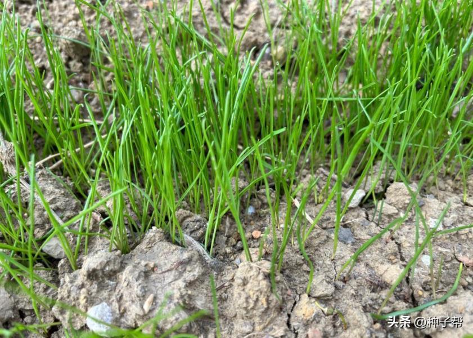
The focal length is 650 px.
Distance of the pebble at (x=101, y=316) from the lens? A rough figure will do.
29 centimetres
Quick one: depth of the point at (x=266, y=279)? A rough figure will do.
29 centimetres
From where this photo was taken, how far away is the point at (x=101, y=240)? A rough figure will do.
32 centimetres
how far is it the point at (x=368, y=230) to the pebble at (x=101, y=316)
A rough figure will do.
14 centimetres
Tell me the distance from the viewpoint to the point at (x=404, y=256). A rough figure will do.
32 centimetres
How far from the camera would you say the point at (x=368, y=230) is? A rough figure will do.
34 centimetres
